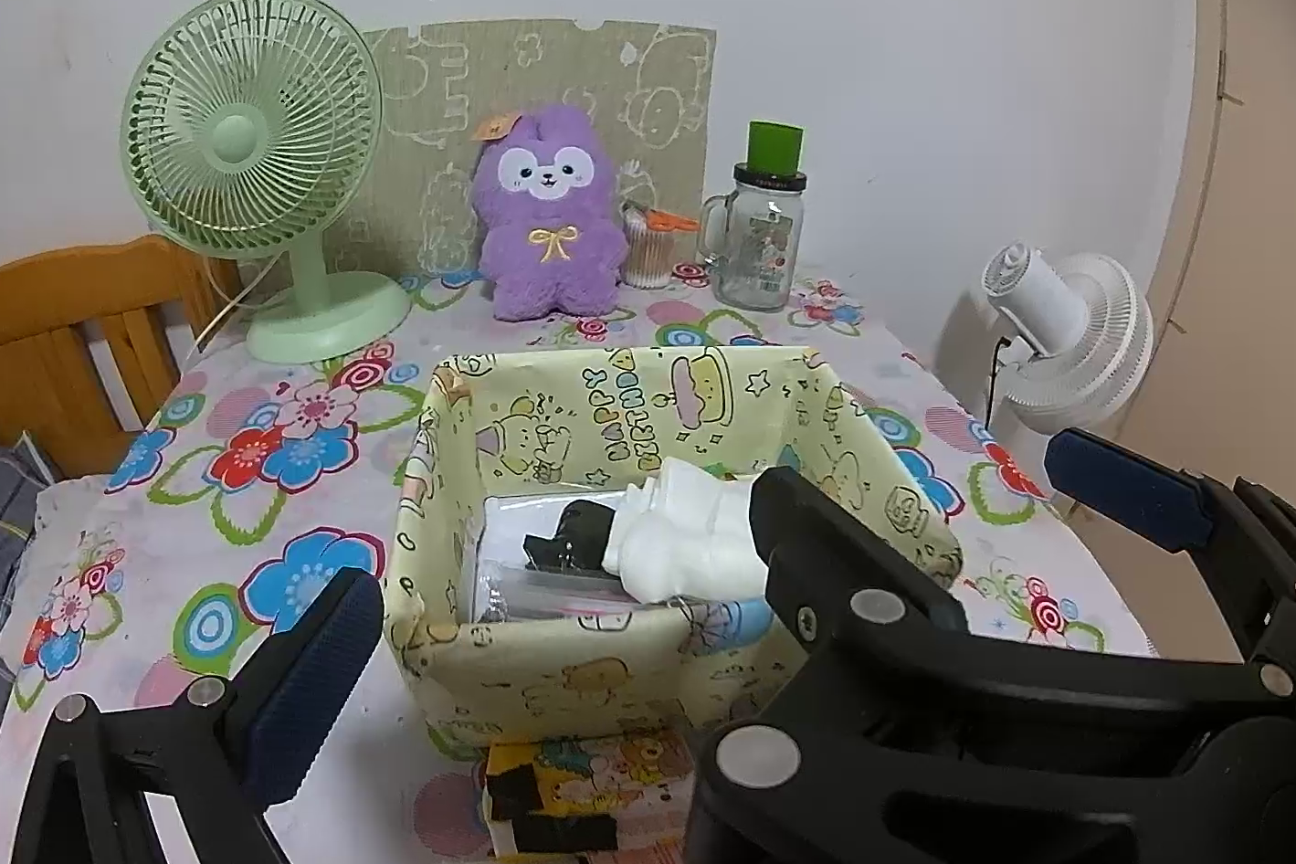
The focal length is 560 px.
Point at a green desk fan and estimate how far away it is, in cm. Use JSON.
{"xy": [249, 131], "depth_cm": 28.9}
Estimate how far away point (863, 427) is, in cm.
23.1
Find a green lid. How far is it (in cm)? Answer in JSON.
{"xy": [772, 142], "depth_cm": 46.0}
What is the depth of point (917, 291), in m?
0.736
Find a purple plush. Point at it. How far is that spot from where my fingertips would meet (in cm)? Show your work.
Where the fingertips would meet: at (611, 558), depth ≈ 13.1 cm
Purple plush: at (543, 193), depth ≈ 48.1 cm
Ahead = object depth - fingertip depth = 48.1 - 13.1 = 35.0 cm
Right of the fingertips ≈ -6.2 cm
Down from the fingertips ≈ -23.4 cm
Total distance = √(ahead² + right² + down²) = √(35.0² + (-6.2)² + (-23.4)²) = 42.6 cm
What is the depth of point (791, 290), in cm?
59.8
